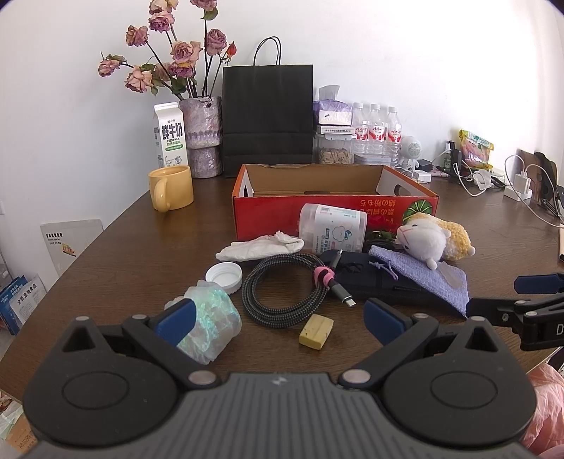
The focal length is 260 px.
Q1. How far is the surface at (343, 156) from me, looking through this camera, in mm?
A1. 726mm

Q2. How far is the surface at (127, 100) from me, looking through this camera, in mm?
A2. 697mm

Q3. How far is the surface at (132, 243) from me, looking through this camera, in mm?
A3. 391mm

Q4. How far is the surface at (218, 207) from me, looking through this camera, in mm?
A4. 522mm

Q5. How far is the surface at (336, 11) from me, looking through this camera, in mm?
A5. 609mm

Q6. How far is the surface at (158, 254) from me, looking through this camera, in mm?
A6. 359mm

